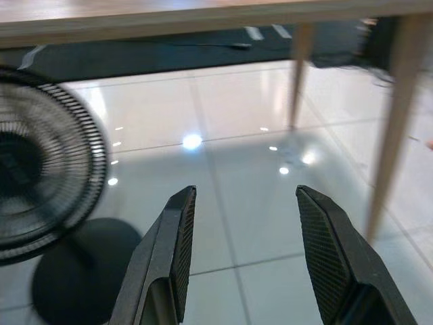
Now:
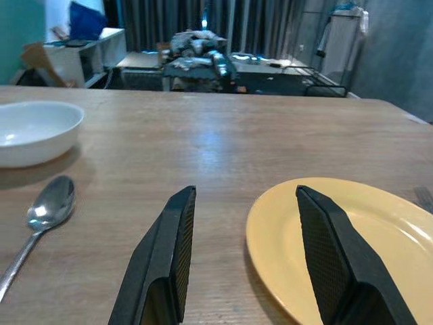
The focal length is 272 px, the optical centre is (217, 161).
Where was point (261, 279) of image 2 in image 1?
out of view
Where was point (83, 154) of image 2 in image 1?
out of view
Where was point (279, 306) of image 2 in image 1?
out of view
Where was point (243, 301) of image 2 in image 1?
out of view
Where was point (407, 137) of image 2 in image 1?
out of view
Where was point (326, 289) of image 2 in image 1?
on the gripper
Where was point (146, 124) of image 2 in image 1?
out of view
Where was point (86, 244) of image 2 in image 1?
out of view
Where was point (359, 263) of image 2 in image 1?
on the gripper
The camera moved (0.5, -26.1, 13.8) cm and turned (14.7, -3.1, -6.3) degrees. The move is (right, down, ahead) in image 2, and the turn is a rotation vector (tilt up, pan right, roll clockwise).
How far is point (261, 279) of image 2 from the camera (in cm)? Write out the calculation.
Same point in image 1: out of view, so can't triangulate
Depth by eye ≈ 20.2 cm
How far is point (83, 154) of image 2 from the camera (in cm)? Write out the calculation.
Same point in image 1: out of view, so can't triangulate
Depth by eye ≈ 36.4 cm
